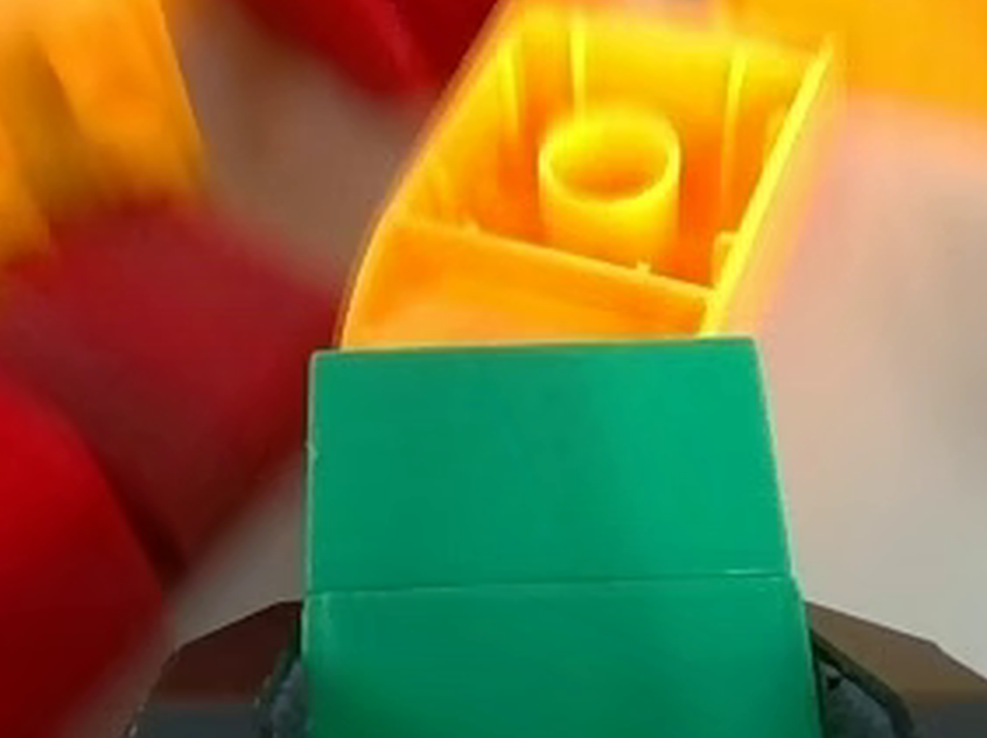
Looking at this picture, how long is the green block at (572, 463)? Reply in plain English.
Approximately 3.1 cm.
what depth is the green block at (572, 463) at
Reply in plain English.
It's 9.4 cm away.
